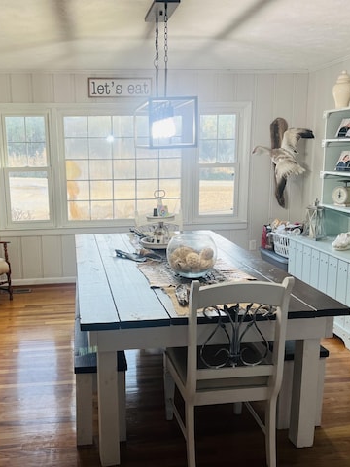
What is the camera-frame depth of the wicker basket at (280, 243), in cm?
486.3
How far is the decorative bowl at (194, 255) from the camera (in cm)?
248.4
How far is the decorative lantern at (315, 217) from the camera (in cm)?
425.0
